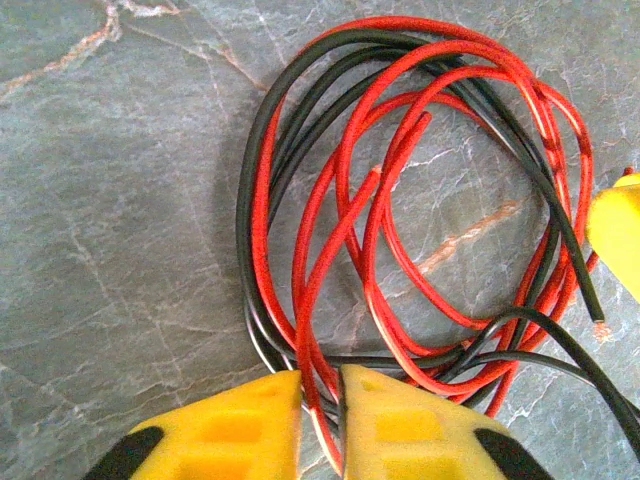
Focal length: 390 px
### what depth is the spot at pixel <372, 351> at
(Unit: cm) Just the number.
11.8

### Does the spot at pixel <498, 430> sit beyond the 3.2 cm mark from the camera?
yes

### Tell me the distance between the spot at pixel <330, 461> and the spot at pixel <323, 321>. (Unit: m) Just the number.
0.039

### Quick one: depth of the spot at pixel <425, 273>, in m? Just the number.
0.125

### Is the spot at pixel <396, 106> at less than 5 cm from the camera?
no

